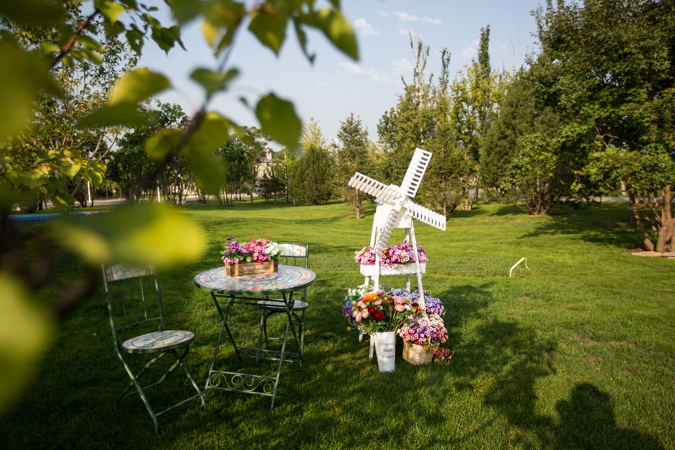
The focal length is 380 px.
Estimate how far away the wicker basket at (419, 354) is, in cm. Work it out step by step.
Endpoints: (403, 350), (431, 359)
Real size ≈ 32.4 cm
Size in pixels = √((431 - 403)² + (359 - 350)²) = 29 px
Depth = focal length × real size / size in pixels = 380 × 32.4 / 29 = 424.6 cm
